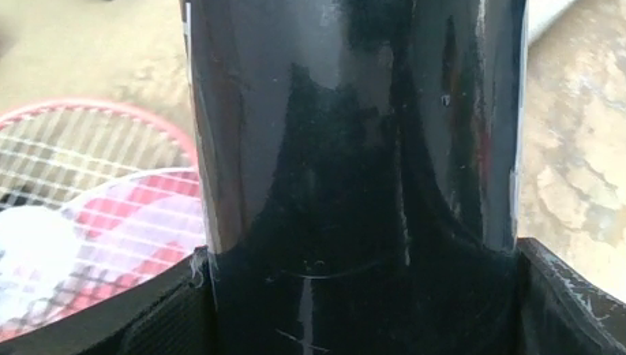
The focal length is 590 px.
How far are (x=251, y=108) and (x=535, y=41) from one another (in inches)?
14.34

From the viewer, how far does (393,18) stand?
8.5 cm

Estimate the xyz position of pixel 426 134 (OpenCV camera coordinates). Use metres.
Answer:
(0.018, -0.007, 0.091)

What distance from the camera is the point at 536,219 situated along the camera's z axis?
34.9 centimetres

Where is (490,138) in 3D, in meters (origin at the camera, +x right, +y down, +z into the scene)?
(0.030, -0.007, 0.097)

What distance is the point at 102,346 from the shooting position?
8.9cm

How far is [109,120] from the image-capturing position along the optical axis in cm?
40.7

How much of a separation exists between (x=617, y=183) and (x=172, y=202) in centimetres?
27.5

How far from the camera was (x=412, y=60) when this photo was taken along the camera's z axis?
8.7 cm

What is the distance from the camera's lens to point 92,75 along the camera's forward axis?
424 millimetres

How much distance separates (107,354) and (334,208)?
3.8 cm

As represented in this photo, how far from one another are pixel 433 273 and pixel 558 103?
32.6 centimetres

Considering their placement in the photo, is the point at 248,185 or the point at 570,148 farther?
the point at 570,148

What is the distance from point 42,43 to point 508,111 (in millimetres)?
413

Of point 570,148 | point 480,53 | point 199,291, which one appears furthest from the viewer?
point 570,148

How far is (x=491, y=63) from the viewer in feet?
0.303

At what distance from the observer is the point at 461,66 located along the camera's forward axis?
8.9 cm

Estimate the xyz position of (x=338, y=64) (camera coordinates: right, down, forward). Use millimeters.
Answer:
(4, -17, 88)

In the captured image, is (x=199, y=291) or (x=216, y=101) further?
(x=199, y=291)

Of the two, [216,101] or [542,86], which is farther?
[542,86]

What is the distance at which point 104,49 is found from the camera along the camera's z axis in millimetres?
432

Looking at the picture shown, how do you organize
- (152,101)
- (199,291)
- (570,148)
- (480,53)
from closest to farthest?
(480,53)
(199,291)
(570,148)
(152,101)

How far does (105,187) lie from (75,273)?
51 mm
